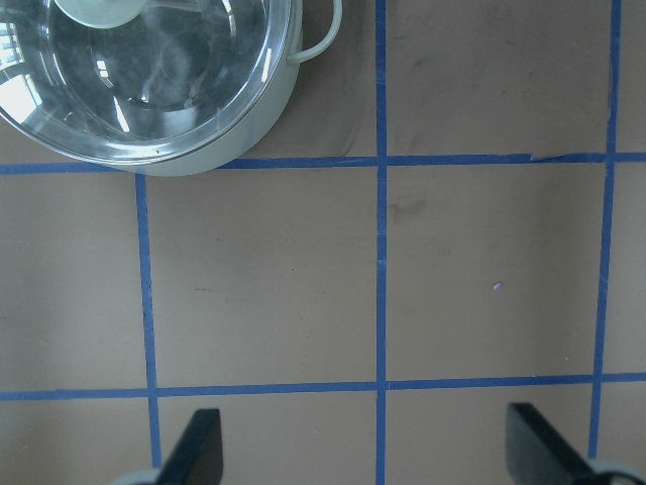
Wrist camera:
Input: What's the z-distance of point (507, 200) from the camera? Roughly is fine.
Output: Approx. 48 centimeters.
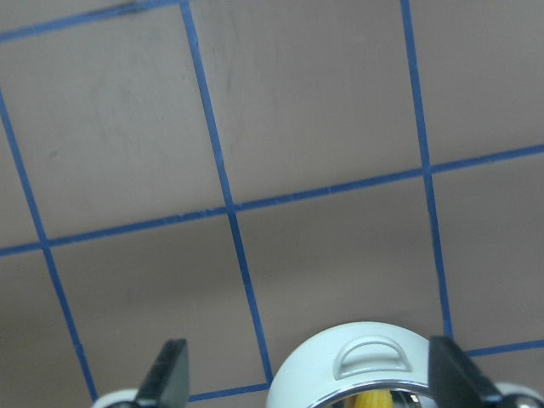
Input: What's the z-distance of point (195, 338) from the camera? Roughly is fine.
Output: Approx. 50 centimeters.
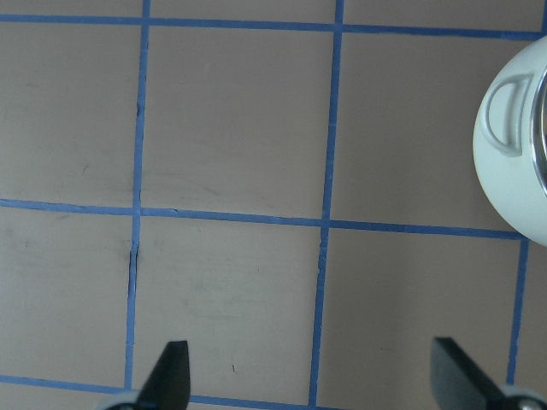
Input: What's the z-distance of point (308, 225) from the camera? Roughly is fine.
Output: Approx. 49 centimeters.
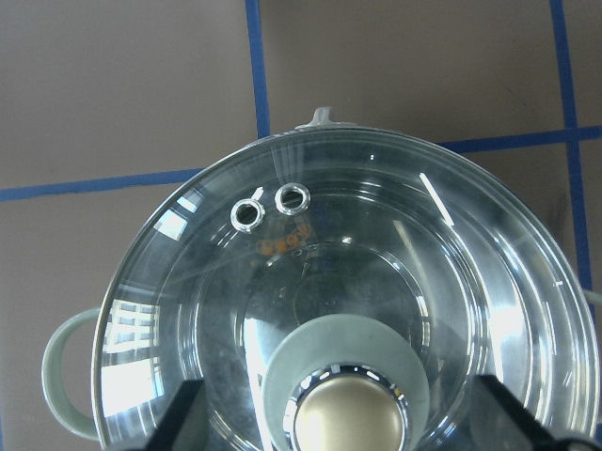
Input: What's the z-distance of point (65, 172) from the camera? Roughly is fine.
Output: Approx. 35 centimeters.
